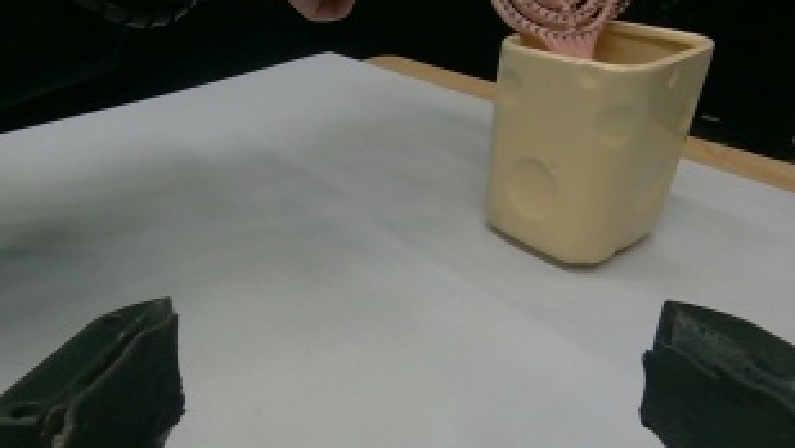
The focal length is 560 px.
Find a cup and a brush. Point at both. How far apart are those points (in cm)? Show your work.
Cup: at (590, 145), depth ≈ 26.1 cm
Brush: at (562, 19), depth ≈ 27.9 cm
Difference in the image plane ≈ 6.9 cm
Depth difference = 27.9 - 26.1 = 1.8 cm
Total distance = sqrt(difference in the image plane^2 + depth difference^2) = sqrt(6.9^2 + 1.8^2) = 7.1 cm
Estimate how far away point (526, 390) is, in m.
0.241
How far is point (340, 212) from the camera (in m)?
0.373
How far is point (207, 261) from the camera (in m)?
0.334
